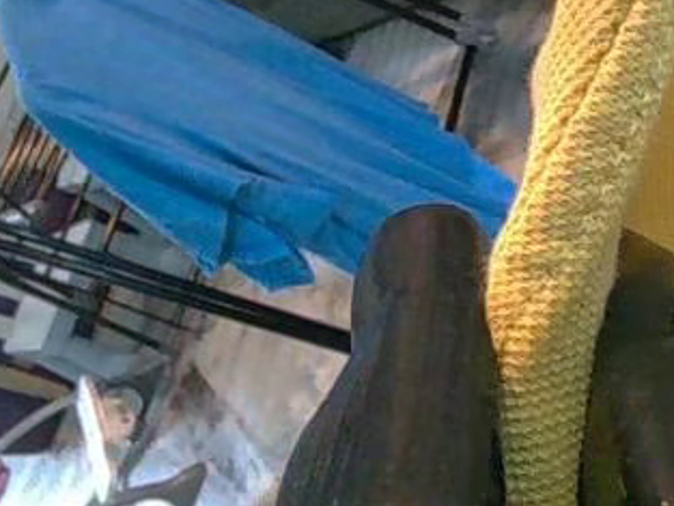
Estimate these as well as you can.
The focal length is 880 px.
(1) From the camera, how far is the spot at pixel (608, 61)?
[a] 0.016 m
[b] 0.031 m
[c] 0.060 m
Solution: c
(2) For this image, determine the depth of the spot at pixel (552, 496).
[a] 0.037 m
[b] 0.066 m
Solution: b
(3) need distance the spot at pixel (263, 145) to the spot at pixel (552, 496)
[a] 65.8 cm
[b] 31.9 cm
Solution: a
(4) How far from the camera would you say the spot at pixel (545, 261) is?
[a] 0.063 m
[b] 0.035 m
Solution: a
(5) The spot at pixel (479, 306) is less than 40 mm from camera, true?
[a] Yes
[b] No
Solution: b
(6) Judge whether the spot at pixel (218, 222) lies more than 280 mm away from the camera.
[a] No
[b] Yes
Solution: b
